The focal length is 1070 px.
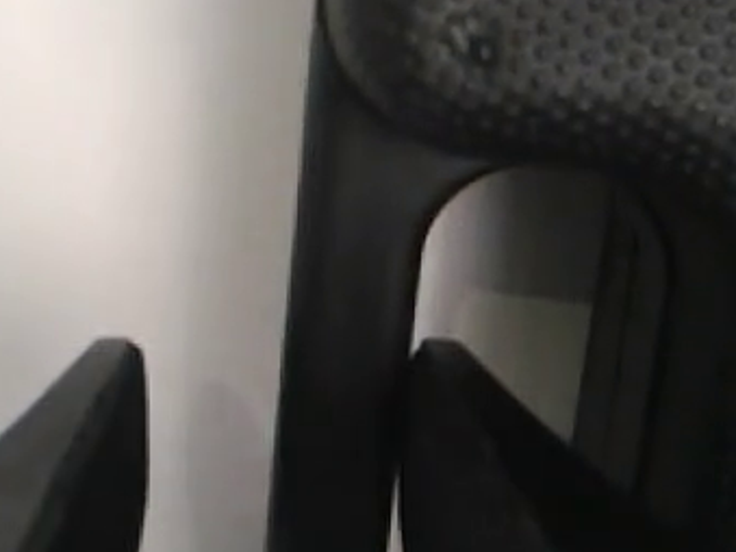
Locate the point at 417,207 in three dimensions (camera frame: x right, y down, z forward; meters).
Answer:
(0.005, -0.007, 0.105)

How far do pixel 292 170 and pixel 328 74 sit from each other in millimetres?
43

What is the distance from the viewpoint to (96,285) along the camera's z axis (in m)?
0.148

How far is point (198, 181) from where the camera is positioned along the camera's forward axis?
0.144 m

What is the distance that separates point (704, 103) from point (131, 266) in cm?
8.6

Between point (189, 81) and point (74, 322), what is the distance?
3.8cm

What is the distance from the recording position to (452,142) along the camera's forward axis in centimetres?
8.9

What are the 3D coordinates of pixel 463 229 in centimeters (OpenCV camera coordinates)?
(1.3, -0.6, 14.7)

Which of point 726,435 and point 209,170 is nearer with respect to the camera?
point 726,435

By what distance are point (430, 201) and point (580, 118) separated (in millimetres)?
23

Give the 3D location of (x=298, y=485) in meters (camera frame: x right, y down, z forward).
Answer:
(-0.007, 0.022, 0.114)

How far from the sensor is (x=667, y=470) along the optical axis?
0.108 metres

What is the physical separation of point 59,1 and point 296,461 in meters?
0.068

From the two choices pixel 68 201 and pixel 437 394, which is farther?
pixel 68 201

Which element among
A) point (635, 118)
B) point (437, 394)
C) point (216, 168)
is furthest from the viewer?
point (216, 168)

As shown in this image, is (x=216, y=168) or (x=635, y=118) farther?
(x=216, y=168)

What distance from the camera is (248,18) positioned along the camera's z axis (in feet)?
0.450

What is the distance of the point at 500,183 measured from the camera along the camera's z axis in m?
0.145

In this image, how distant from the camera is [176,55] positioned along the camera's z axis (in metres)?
0.138

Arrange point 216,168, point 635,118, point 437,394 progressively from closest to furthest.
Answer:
point 635,118
point 437,394
point 216,168

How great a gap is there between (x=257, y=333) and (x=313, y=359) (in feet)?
0.138

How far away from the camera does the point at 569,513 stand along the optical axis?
0.277 feet

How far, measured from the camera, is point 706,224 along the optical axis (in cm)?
9.4
